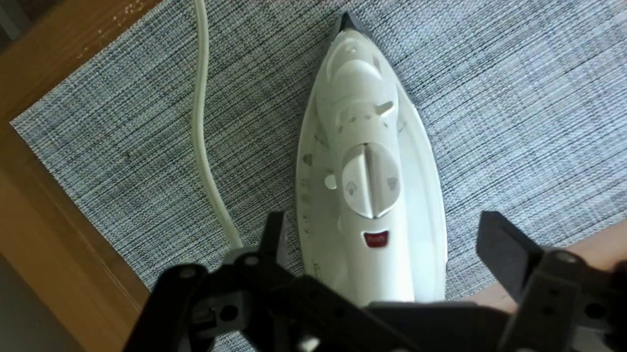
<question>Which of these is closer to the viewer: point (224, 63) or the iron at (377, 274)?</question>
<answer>The iron at (377, 274)</answer>
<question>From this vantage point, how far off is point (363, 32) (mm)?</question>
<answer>260 mm</answer>
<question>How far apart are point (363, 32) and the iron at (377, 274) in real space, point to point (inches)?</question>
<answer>6.9 in</answer>
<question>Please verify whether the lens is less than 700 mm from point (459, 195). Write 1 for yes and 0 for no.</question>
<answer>1</answer>
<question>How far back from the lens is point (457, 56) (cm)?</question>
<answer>26.1 cm</answer>
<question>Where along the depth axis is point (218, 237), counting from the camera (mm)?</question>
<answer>313 mm</answer>
